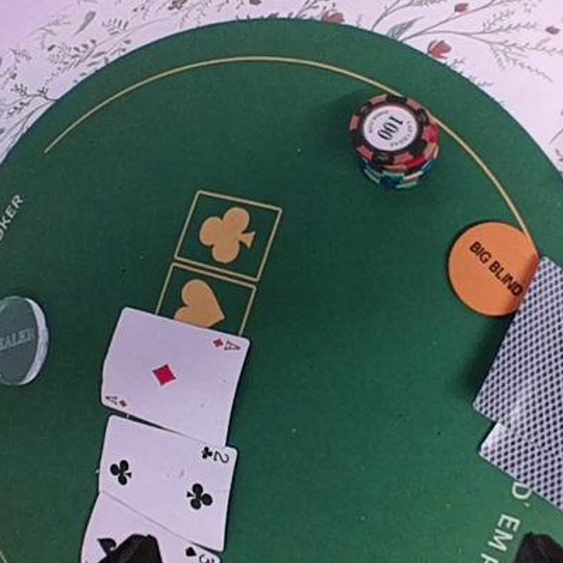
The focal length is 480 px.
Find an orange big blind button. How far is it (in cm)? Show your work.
Location: (491, 265)
Edges: (452, 250), (528, 284)
Size in the image = sqrt((528 - 452)^2 + (284 - 250)^2) = 83 px
Actual size ≈ 4.3 cm
Depth = focal length * actual size / size in the image = 480 * 4.3 / 83 = 24.9 cm
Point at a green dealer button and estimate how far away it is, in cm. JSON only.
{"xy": [17, 338], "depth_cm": 27.1}
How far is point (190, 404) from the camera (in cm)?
25.3
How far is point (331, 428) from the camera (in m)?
0.242
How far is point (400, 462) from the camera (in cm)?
23.5
